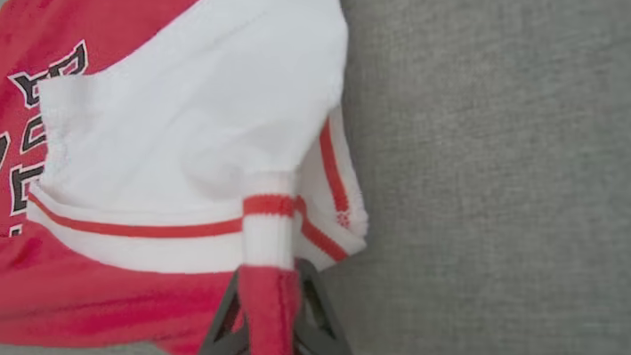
| farthest of the point at (x=136, y=74) and the point at (x=552, y=203) | point at (x=136, y=74) |
| the point at (x=76, y=70) distance to camera (centimeters) | 20.8 |
| farthest of the point at (x=615, y=210) and the point at (x=123, y=60) | point at (x=123, y=60) |
| spatial distance the point at (x=76, y=70) to the point at (x=552, y=203) (centimeters) | 20.9 |
